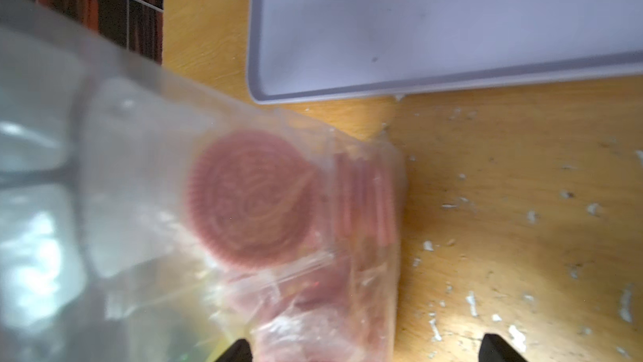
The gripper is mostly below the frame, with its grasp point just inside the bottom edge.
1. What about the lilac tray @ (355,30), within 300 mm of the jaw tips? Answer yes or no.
yes
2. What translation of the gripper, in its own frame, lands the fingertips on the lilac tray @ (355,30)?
left by 6 mm, up by 105 mm and forward by 161 mm
